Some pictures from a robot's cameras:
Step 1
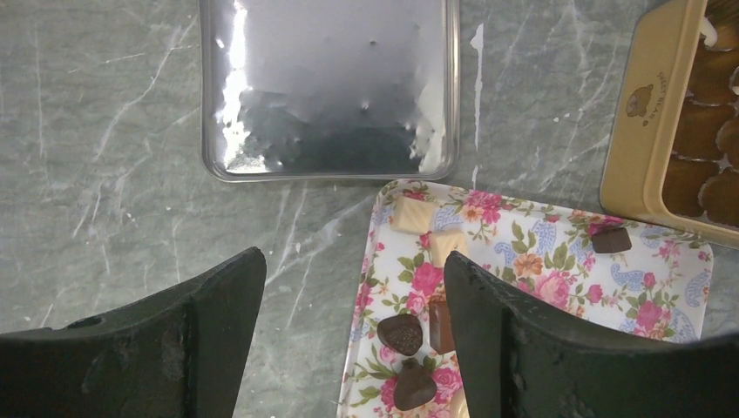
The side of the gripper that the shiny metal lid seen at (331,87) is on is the left.
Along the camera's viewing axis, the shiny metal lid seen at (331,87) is 27.9 cm out.
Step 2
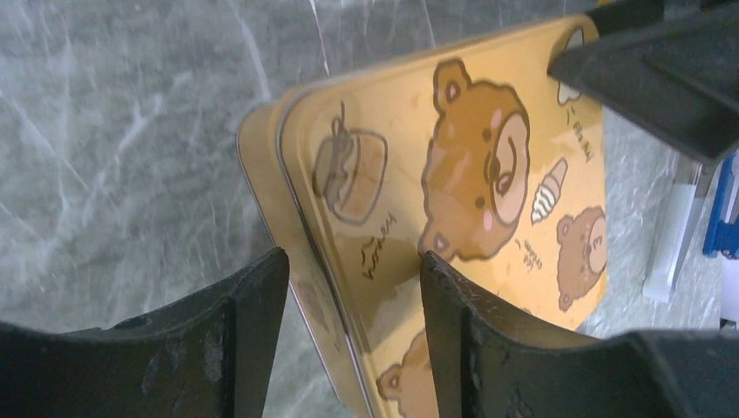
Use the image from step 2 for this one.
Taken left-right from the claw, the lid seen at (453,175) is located 4.0 cm right.
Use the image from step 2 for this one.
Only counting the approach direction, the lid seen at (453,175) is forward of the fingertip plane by 2.6 cm.
